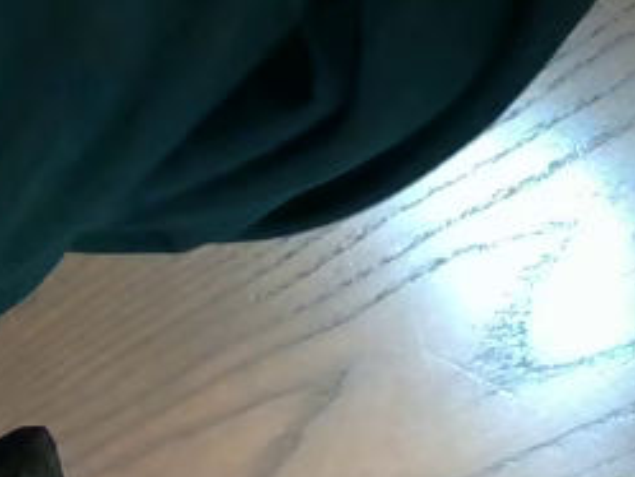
depth of the point at [457, 396] (inches) ... 10.6
the point at [289, 264] depth value (inches) ... 9.9
closest to lens, the point at [360, 202] or the point at [90, 376] ... point at [360, 202]
distance from camera to the point at [174, 146] (inches) ... 8.7
estimated depth of the point at [595, 253] (inches) ... 9.2
